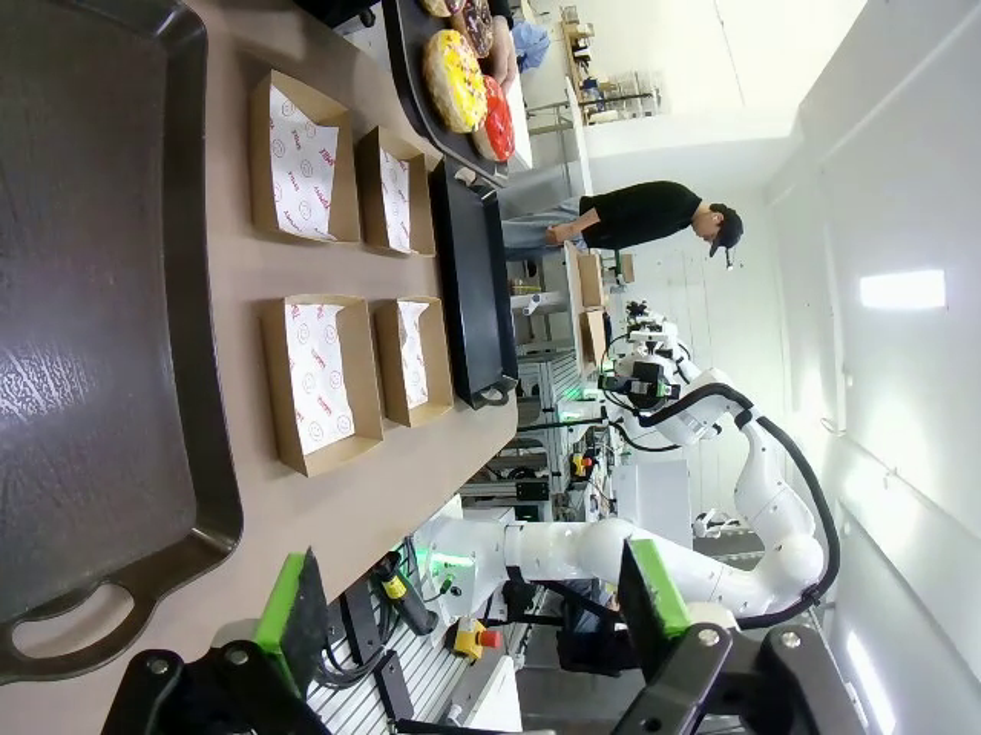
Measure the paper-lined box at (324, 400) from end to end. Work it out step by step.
Physical size: about 15.6 cm
Endpoints: (313, 295), (332, 467)
Size in the image = sqrt((332 - 313)^2 + (467 - 295)^2) = 173 px
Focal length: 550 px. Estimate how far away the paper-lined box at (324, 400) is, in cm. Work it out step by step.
Distance from the camera = focal length * physical size / size in the image = 550 * 15.6 / 173 = 49.6 cm
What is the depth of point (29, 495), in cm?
21.0
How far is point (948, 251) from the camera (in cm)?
191.1
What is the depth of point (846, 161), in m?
2.85
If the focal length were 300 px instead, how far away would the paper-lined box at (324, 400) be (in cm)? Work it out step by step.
Distance from the camera = focal length * physical size / size in the image = 300 * 15.6 / 173 = 27.1 cm
